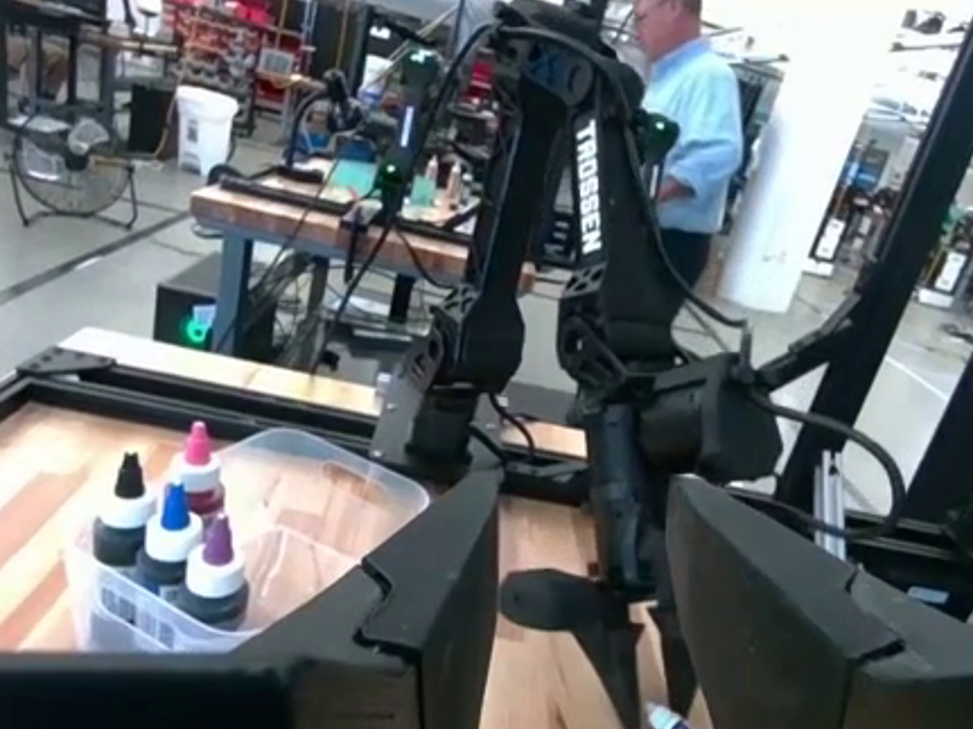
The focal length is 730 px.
the white cap located at x=168, y=545 depth estimate: 382 millimeters.
the dark food coloring bottle located at x=213, y=601 depth estimate: 364 millimeters.
the dark food coloring bottle located at x=213, y=601 - width: 28 millimeters.
measured distance the dark food coloring bottle located at x=213, y=601 to the white cap located at x=168, y=545: 44 millimeters.
max dimension of the dark food coloring bottle located at x=213, y=601: 43 millimeters.
